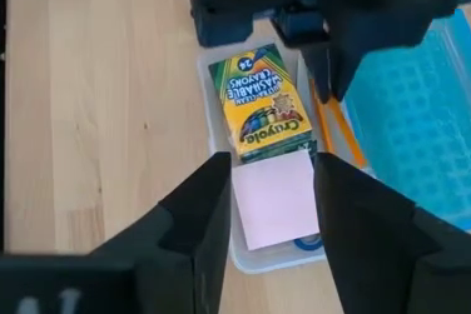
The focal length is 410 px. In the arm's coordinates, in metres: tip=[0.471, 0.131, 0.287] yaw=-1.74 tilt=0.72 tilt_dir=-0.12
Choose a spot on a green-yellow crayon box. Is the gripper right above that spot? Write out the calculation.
Green-yellow crayon box: at (264, 105)
Spot straight below the gripper: (255, 234)
Error right in the picture ≈ 0.010 m
Error up in the picture ≈ 0.113 m
Picture right, in the arm's axes = (cos(yaw), sin(yaw)) = (cos(-1.74), sin(-1.74)) = (-0.168, -0.986)
Picture up, in the arm's axes = (-sin(yaw), cos(yaw)) = (0.986, -0.168)
Move = error right * picture right + error up * picture up = 0.010 * (-0.168, -0.986) + 0.113 * (0.986, -0.168) = (0.110, -0.029) m
New position = tip + move = (0.471, 0.131) + (0.110, -0.029) = (0.581, 0.102) m
Distance to move = sqrt(0.110^2 + (-0.029)^2) = 0.114 m
Lined up (within 0.02 m)? 0.114 >= 0.02, so no
